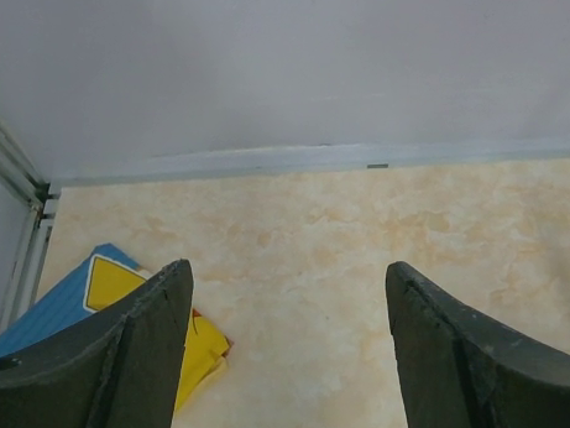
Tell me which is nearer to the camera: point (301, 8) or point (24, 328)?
point (301, 8)

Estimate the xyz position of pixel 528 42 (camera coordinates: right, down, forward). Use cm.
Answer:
(24.5, -17.2, 47.9)

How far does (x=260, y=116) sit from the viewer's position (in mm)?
567

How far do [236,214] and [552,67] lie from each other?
1.259 feet

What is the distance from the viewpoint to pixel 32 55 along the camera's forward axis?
0.481 meters

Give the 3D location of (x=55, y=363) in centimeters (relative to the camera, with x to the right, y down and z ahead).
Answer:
(-3.6, 2.3, 7.5)

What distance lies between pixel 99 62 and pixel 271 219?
0.825 feet

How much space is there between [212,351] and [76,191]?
0.290 metres

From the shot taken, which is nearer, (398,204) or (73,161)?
(398,204)

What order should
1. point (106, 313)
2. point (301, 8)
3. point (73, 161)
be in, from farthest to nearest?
point (73, 161), point (301, 8), point (106, 313)

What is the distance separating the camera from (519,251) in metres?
0.533

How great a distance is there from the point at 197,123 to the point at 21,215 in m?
0.273

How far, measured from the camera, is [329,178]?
0.598 meters

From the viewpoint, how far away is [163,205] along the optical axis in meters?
0.596

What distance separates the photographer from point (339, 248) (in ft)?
1.807

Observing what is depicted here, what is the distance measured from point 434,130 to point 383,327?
0.251 m

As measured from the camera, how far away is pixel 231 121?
0.573 m

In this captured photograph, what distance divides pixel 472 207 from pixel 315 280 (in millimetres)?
206

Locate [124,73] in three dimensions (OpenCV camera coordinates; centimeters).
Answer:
(-16.9, -14.8, 50.6)

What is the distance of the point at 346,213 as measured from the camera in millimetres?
573

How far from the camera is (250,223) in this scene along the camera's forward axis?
575 mm

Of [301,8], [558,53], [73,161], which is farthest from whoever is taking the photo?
[73,161]

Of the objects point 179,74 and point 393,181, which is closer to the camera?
point 179,74
